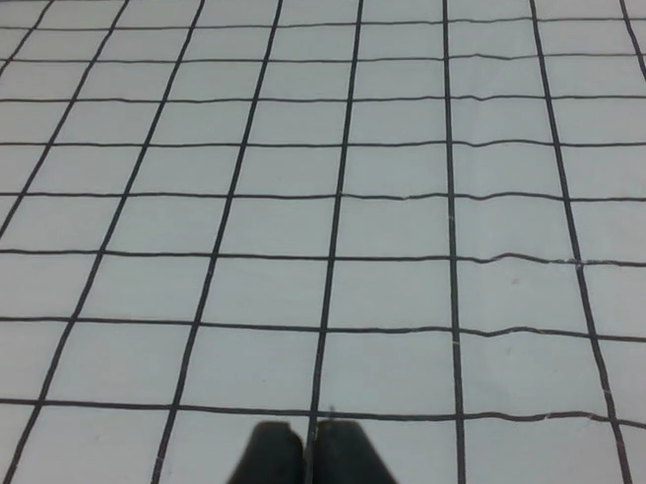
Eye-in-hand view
In this image, the spot at <105, 160> is behind the spot at <394, 431> by roughly 117 mm.
Looking through the camera, the spot at <562, 256> is about 324 mm away.
From the spot at <105, 160> to the spot at <181, 368> it is 131 mm.
Depth comparison of the spot at <616, 86> and the spot at <181, 368>: the farther is the spot at <616, 86>.
The 3D distance between the spot at <394, 431> and the spot at <198, 273> comes to 100 mm.
The Euclidean distance from the spot at <237, 298> to the spot at <562, 256> measures 118 mm.
The camera depth at the spot at <237, 298> is 317 mm.
The camera depth at the spot at <198, 273> is 326 mm.
